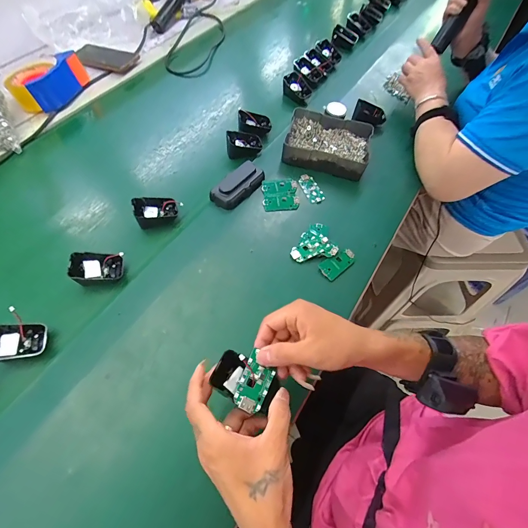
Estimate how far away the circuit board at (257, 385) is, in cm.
31.3
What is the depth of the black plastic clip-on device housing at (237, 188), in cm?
54.5
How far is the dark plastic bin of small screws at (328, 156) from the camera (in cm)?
59.5
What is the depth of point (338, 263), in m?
0.486
